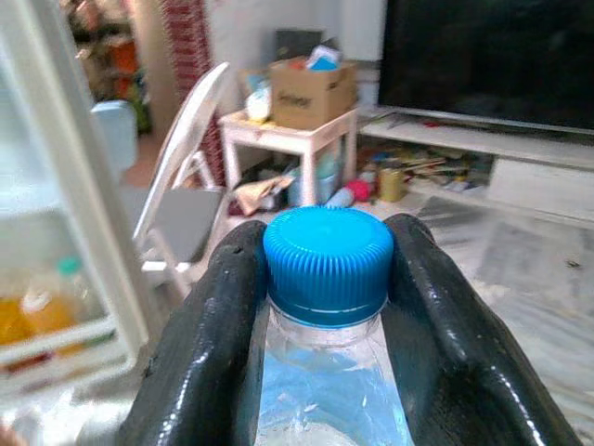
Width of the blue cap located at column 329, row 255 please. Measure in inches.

1.0 inches

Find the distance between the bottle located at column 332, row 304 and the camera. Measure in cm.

7.7 centimeters

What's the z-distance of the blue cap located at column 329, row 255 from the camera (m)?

0.074 meters

